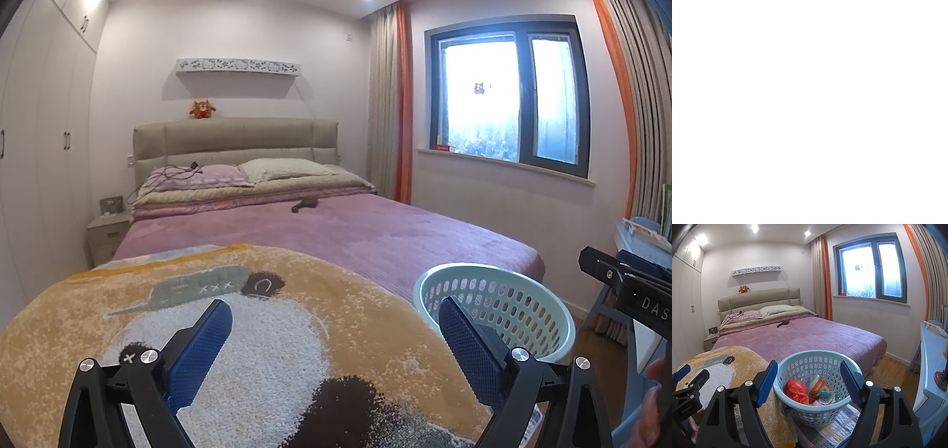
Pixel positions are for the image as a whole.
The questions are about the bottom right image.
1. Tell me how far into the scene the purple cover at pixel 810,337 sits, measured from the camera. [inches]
39.5 inches
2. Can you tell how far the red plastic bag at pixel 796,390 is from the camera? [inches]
11.1 inches
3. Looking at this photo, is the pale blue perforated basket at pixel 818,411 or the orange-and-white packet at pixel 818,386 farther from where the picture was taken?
The orange-and-white packet
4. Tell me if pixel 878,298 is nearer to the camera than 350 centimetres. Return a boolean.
True
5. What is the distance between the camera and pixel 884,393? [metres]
0.065 metres
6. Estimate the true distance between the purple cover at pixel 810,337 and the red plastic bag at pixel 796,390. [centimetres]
73.6 centimetres
